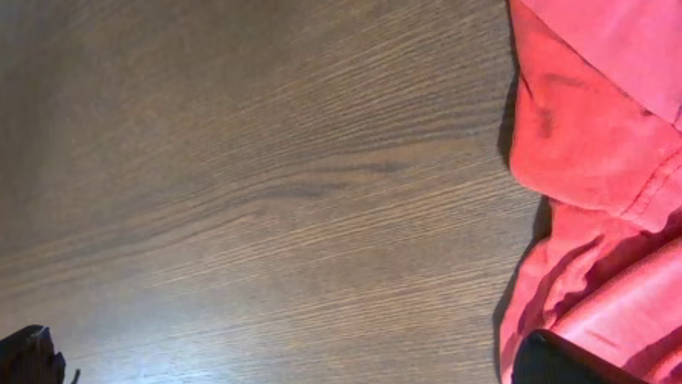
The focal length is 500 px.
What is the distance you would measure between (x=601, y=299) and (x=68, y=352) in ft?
1.354

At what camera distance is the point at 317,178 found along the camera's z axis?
317 millimetres

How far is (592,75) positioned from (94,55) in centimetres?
32.3

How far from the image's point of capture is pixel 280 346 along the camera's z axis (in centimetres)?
35.2

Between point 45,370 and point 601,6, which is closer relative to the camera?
point 45,370

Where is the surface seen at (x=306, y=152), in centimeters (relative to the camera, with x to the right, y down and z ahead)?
(-2.3, -2.5, 31.5)

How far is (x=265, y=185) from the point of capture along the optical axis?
0.329 m

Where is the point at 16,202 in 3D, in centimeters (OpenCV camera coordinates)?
(-28.3, 1.0, 40.3)

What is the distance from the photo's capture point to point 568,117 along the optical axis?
0.259 metres

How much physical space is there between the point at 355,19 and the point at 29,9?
0.264 meters

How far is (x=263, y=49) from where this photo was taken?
0.309m

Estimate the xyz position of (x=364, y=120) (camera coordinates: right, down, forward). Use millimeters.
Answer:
(13, -43, 300)

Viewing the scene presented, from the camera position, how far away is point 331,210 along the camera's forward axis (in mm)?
319

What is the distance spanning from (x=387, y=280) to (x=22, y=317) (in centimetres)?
34.6

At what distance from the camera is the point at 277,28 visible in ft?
0.995

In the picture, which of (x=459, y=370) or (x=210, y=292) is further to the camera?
(x=210, y=292)

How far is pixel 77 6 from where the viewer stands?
1.127 ft

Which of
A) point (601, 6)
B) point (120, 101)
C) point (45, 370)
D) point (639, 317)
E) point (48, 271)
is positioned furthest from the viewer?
point (48, 271)

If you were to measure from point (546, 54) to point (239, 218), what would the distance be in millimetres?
211

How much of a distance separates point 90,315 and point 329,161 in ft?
0.838

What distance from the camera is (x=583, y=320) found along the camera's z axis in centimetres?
28.0

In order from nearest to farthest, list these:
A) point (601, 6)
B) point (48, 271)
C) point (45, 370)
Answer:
point (45, 370) → point (601, 6) → point (48, 271)

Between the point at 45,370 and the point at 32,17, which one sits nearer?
the point at 45,370
